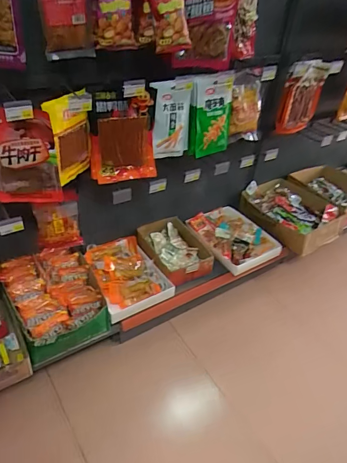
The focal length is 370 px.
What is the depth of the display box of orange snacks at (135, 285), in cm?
140.1
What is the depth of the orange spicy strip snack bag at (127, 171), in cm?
109.1
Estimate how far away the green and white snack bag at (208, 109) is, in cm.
120.1
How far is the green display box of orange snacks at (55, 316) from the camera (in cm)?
126.1
